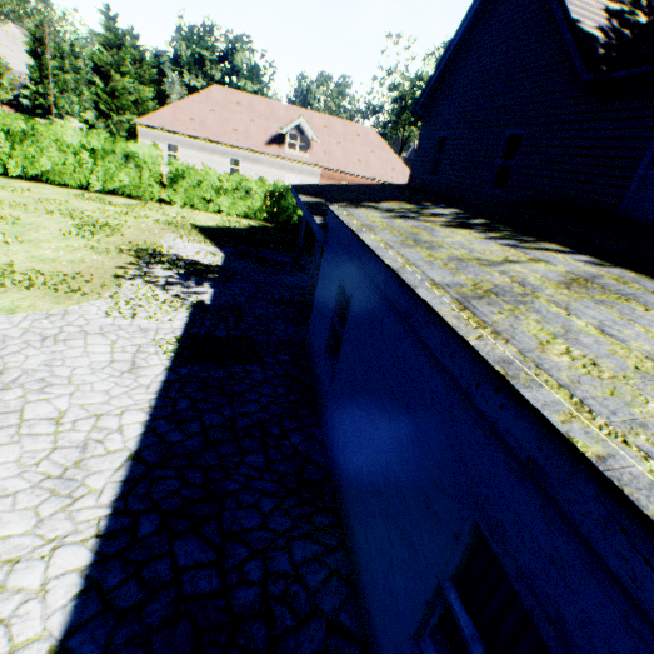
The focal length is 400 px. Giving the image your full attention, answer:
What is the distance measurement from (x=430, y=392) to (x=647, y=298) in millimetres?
2060

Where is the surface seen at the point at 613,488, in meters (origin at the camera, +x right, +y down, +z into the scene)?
(1.14, 0.64, 1.47)

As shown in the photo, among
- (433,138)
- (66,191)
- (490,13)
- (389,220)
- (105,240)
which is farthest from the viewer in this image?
(66,191)

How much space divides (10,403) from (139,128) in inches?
1352

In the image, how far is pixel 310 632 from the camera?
3.92 m

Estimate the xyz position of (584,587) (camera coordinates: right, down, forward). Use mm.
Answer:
(1151, 1162, 1636)

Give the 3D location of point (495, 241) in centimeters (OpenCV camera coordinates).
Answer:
(228, -113, 530)

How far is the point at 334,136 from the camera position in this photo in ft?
129

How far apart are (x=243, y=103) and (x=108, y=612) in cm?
4154

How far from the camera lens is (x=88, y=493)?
507 cm

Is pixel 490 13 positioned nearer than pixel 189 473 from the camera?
No

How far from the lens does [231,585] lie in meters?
4.25

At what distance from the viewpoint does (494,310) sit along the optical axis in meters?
3.04

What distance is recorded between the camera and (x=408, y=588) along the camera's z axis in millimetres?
3215

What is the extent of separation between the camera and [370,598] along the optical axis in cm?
397

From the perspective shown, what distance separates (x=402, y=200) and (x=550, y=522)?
12.4 m

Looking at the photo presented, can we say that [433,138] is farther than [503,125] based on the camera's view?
Yes

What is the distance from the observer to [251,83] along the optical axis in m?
45.0

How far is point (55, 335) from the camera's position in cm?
842

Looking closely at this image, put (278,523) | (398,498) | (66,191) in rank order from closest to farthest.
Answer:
1. (398,498)
2. (278,523)
3. (66,191)

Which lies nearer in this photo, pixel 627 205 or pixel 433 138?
pixel 627 205

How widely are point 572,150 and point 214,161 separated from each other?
32762 millimetres

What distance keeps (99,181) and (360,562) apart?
25199mm
